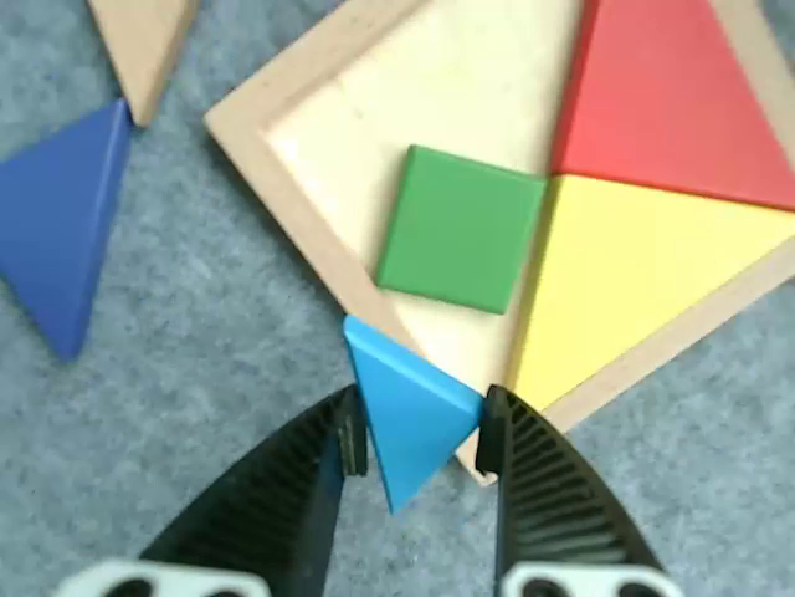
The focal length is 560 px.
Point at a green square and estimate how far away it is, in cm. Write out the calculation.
Pixel: (460, 229)
Opposite edges: (442, 301), (478, 161)
Span in the image = √((478 - 442)² + (301 - 161)²) = 145 px
Physical span ≈ 3.5 cm
Distance from the camera = focal length · physical span / span in the image = 560 · 3.5 / 145 = 13.5 cm
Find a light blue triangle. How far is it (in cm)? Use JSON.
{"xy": [416, 412], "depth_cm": 11.2}
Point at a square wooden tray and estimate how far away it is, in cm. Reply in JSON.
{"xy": [287, 189], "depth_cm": 13.6}
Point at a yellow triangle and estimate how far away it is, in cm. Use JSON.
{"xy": [634, 275], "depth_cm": 14.5}
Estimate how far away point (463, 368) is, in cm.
15.4
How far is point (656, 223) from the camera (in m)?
0.14
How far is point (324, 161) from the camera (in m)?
0.14
